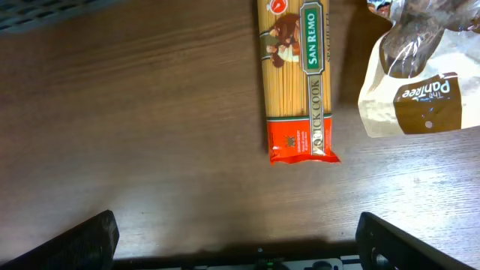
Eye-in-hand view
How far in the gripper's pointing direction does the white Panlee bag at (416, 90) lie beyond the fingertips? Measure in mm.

203

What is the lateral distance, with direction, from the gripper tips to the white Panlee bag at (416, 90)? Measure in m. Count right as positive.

+0.204

